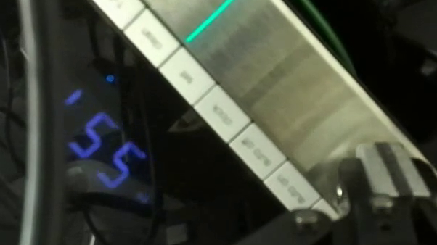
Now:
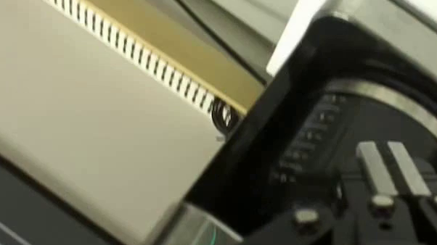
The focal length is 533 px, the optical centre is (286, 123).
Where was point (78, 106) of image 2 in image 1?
out of view
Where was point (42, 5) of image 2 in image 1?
out of view
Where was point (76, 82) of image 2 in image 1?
out of view
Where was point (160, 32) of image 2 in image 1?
out of view
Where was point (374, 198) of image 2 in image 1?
on the gripper
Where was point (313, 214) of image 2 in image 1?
on the gripper
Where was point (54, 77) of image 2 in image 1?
out of view
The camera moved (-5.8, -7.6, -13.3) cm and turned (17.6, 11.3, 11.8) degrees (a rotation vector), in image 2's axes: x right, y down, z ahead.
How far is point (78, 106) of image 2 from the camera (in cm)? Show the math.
Same point in image 1: out of view, so can't triangulate
Depth ≈ 68.2 cm
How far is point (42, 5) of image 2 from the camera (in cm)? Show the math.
Same point in image 1: out of view, so can't triangulate
Depth ≈ 73.3 cm
